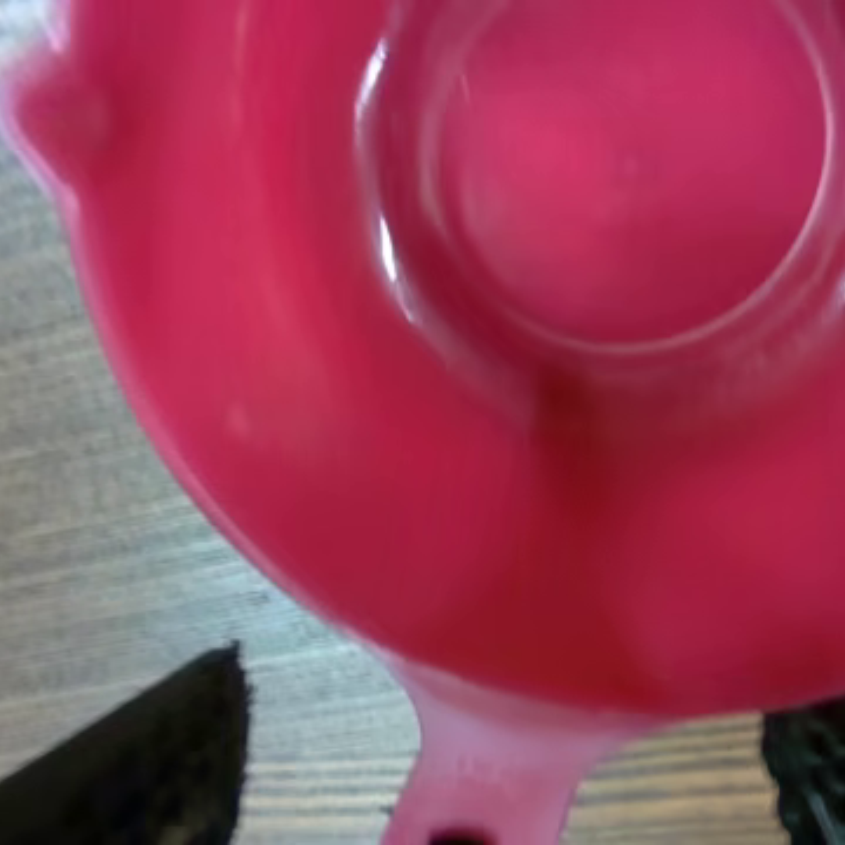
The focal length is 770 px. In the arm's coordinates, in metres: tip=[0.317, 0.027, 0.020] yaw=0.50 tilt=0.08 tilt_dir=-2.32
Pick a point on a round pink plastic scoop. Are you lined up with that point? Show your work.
Round pink plastic scoop: pixel (686, 329)
Spot straight below the gripper: (533, 537)
Error right in the picture ≈ 0.020 m
Error up in the picture ≈ 0.037 m
Picture right, in the arm's axes = (cos(yaw), sin(yaw)) = (cos(0.50), sin(0.50)) = (0.878, 0.479)
Picture up, in the arm's axes = (-sin(yaw), cos(yaw)) = (-0.479, 0.878)
Move = error right × picture right + error up × picture up = 0.020 × (0.878, 0.479) + 0.037 × (-0.479, 0.878) = (0.000, 0.042) m
Goal = tip + move = (0.317, 0.027) + (0.000, 0.042) = (0.317, 0.069) m
Distance to move = √(0.000² + 0.042²) = 0.042 m
Lined up (within 0.02 m)? 0.042 ≥ 0.02, so no
